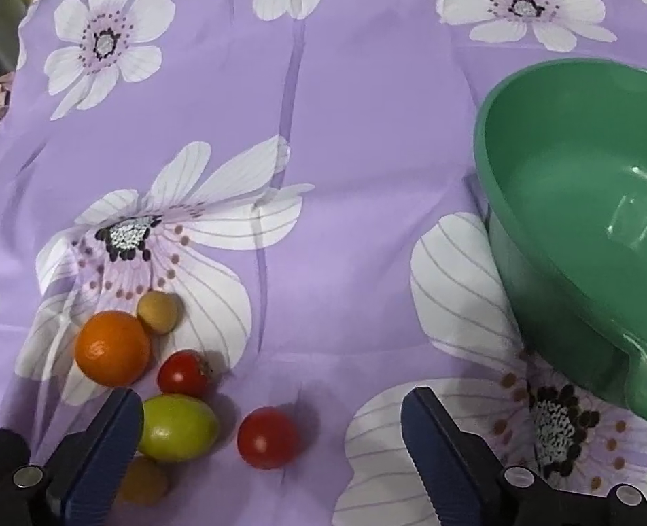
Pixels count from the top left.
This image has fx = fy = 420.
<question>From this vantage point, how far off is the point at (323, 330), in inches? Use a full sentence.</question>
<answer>Looking through the camera, the point at (323, 330) is about 8.5 inches away.</answer>
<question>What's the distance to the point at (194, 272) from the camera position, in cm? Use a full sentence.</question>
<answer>The z-distance from the camera to the point at (194, 272) is 24.9 centimeters.</answer>
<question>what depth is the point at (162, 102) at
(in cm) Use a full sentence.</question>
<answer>From the viewpoint of this photo, the point at (162, 102) is 42.8 centimeters away.</answer>
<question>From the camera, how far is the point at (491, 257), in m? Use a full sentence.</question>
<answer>Measured from the camera, the point at (491, 257) is 0.185 meters away.</answer>
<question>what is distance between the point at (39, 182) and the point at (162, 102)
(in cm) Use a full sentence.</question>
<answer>A string stretched from the point at (39, 182) to the point at (162, 102) would measure 16.9 centimeters.</answer>
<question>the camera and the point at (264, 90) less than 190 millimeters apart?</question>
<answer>no</answer>
